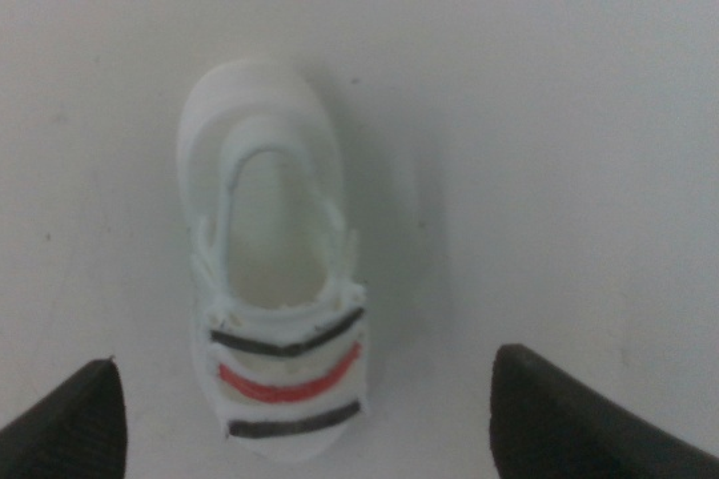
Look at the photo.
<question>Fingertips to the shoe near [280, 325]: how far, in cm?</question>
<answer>5.2 centimeters</answer>
